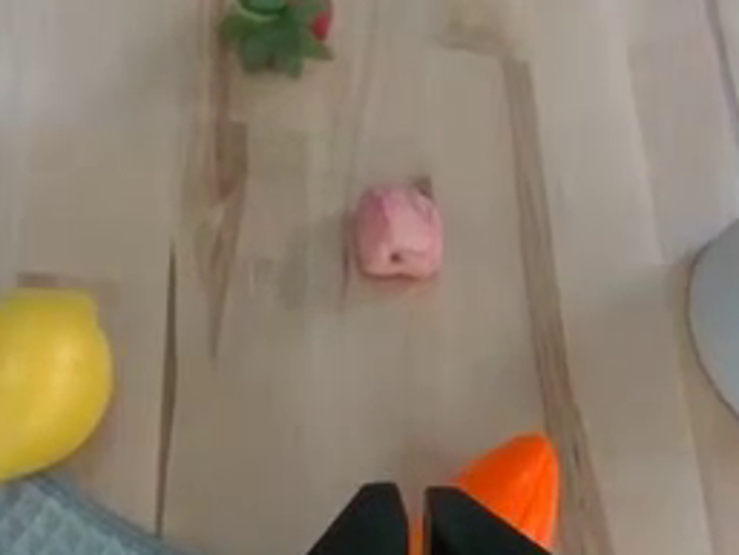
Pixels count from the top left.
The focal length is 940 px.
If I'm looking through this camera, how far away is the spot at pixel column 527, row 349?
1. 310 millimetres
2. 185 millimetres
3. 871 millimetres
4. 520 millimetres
1. 310 millimetres
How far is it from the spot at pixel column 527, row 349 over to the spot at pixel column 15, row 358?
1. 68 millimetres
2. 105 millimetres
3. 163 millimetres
3. 163 millimetres
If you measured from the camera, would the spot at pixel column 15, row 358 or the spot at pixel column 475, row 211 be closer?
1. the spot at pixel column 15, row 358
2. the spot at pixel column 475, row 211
1. the spot at pixel column 15, row 358
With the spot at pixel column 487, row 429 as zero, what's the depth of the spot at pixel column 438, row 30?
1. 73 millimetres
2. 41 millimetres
1. 73 millimetres
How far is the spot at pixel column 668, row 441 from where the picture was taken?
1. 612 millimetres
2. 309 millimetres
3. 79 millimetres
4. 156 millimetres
2. 309 millimetres
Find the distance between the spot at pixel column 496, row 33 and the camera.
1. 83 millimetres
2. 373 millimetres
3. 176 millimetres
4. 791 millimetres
2. 373 millimetres
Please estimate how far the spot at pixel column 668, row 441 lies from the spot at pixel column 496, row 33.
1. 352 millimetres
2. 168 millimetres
2. 168 millimetres
